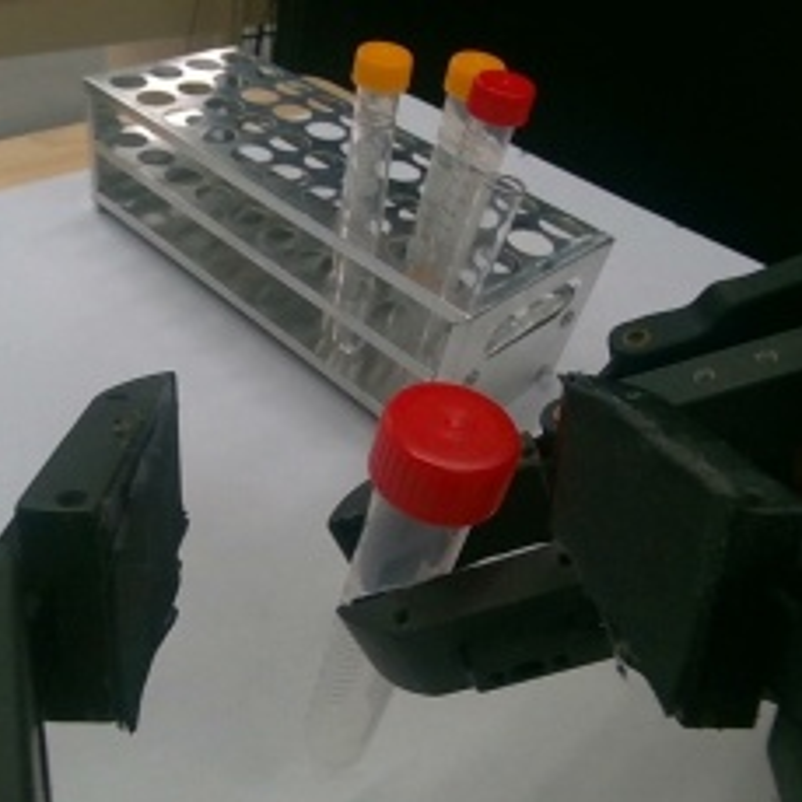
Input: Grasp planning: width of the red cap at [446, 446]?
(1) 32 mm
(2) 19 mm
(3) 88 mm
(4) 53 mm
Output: 2
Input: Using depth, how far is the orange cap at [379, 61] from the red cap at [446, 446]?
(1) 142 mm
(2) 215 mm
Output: 2
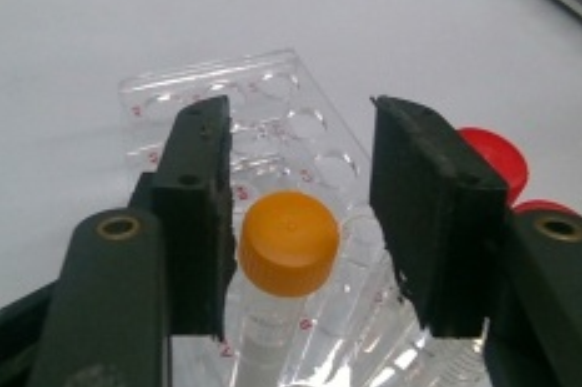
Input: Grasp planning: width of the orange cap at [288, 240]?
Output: 17 mm
